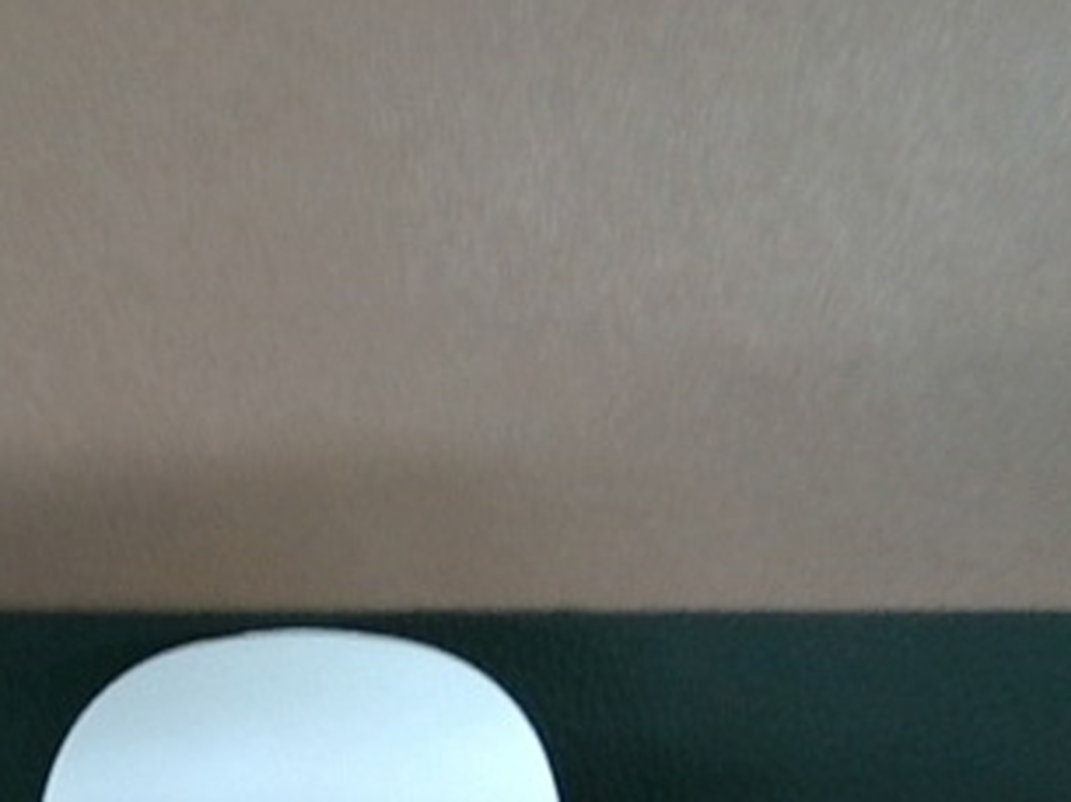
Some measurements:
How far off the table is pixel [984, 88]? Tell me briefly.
Its height is 0.000 metres.
